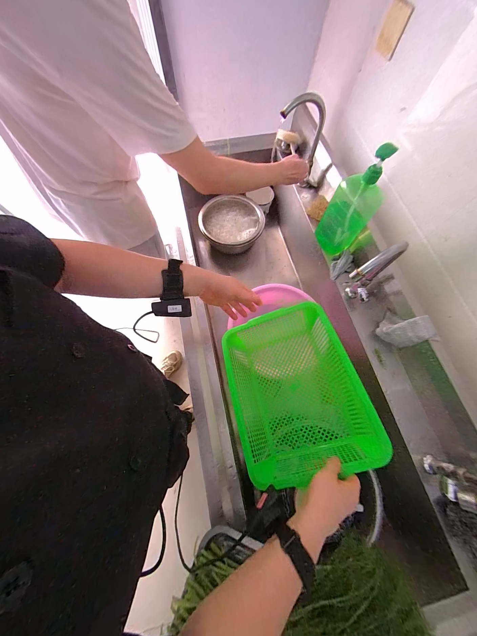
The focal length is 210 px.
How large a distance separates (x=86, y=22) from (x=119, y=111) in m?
0.090

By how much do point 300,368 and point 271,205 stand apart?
72.5cm

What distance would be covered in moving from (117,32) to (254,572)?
0.741 m

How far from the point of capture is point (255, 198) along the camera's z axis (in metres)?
0.895

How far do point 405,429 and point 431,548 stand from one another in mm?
247

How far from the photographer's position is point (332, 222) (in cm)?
63.1

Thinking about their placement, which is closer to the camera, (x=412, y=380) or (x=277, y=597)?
(x=277, y=597)

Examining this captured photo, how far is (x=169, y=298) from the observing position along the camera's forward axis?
1.283ft

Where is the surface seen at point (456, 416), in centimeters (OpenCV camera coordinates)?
(48.0, 21.7, 46.8)

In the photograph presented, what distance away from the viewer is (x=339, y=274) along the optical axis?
65.1 cm

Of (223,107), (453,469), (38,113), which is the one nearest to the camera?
(38,113)

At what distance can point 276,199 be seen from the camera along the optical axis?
0.904 m

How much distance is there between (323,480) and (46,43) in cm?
75.7

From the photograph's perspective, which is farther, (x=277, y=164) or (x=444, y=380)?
(x=277, y=164)

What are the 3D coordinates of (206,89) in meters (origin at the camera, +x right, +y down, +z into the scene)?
(-0.139, -0.983, 0.917)

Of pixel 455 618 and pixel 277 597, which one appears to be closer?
pixel 277 597

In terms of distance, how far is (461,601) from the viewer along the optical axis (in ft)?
1.383

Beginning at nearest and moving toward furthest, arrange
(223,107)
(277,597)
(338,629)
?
(277,597), (338,629), (223,107)

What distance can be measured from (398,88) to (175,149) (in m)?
0.717

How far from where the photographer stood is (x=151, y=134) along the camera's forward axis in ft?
1.269

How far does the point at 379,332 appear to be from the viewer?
1.871ft

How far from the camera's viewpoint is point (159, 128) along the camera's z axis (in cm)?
37.6

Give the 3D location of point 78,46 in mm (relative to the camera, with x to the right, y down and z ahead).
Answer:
(-205, -348, 272)
